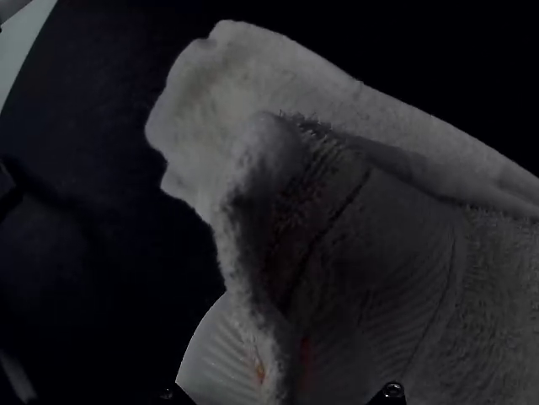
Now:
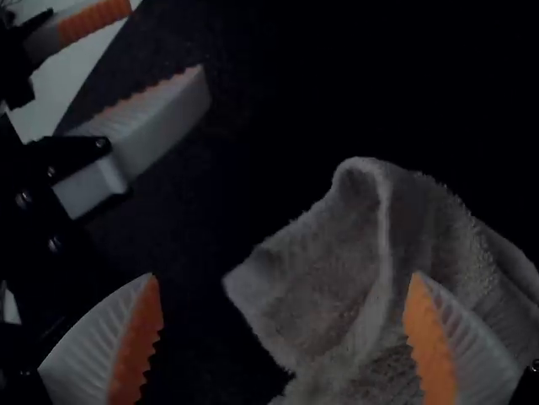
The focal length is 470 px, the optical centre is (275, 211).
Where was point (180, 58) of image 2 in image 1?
[87, 20]
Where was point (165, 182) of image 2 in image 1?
[79, 104]
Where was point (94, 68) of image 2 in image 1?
[30, 51]
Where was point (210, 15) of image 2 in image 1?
out of view
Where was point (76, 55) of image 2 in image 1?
[16, 48]
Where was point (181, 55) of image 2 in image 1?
[88, 18]
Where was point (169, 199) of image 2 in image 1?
[82, 114]
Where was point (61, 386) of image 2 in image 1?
on the gripper
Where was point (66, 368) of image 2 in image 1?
on the gripper
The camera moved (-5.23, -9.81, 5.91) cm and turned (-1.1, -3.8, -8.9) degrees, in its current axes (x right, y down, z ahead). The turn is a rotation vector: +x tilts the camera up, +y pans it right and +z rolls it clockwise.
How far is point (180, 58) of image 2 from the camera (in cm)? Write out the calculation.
Same point in image 1: (87, 20)
Lens distortion: too large to triangulate
Depth by eye ≈ 31.0 cm
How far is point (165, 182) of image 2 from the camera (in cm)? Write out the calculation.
Same point in image 1: (79, 104)
Lens distortion: too large to triangulate
Depth by eye ≈ 29.0 cm
